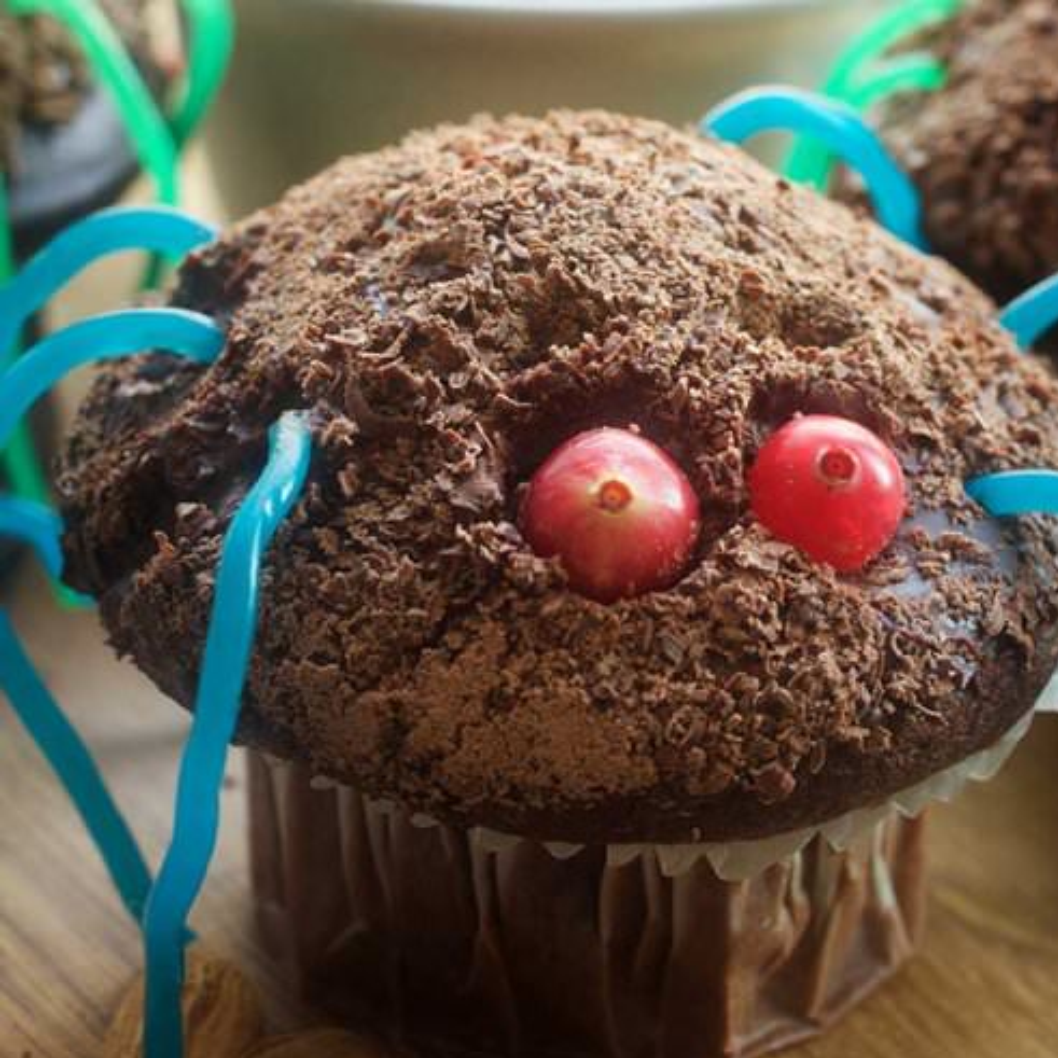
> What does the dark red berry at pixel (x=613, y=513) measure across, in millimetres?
13 millimetres
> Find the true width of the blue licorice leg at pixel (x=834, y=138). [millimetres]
4 millimetres
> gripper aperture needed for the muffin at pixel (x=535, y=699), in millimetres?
77 millimetres
